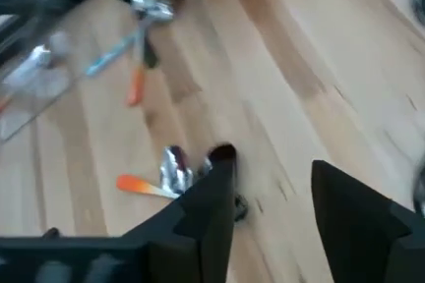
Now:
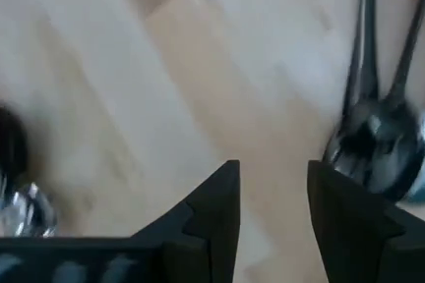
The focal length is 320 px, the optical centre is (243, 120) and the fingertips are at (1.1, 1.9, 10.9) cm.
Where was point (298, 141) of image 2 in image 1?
[400, 179]
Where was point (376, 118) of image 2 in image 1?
out of view
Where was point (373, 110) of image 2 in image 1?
out of view
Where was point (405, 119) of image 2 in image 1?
out of view
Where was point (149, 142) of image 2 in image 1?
[302, 174]
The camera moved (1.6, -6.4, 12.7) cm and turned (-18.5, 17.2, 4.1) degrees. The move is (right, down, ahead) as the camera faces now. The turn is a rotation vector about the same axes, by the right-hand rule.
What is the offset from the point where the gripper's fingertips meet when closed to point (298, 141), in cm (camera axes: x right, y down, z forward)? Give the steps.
Match in image 1: (400, 179)
Lens distortion: small
With the camera's turn undone = (400, 179) rotated by (18.5, -17.2, -4.1) degrees = (292, 66)
Disparity in y = 66 - 141 = -75 px
Pixels from centre = 66 - 120 = -54 px
Depth = (focal length * move down - pixels from centre * move ahead) / disparity = (320 * (-6.4) - (-54) * 12.7) / (-75) = (-2048 - (-685.8)) / (-75) = -1362.2 / (-75) = 18.2 cm
Right of the camera = (x - centre x) * depth / focal length = (298 - 243) * 18.2 / 320 = 3.1 cm
Down from the camera = (y - centre y) * depth / focal length = (141 - 120) * 18.2 / 320 = 1.2 cm
From the fingertips = (right, down, depth) - fingertips = (3.1, 1.2, 18.2) - (1.1, 1.9, 10.9) = (2.0, -0.7, 7.3) cm
Between the fingers? no
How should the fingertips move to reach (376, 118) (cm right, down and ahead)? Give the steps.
Match in image 1: out of view, so can't triangulate
Depth by eye ~ 15.3 cm
Right of the camera = (x - centre x) * depth / focal length = (376 - 243) * 15.3 / 320 = 6.4 cm
Down from the camera = (y - centre y) * depth / focal length = (118 - 120) * 15.3 / 320 = -0.1 cm
From the fingertips = (right, down, depth) - fingertips = (6.4, -0.1, 15.3) - (1.1, 1.9, 10.9) = (5.3, -2.0, 4.4) cm
Between the fingers? no
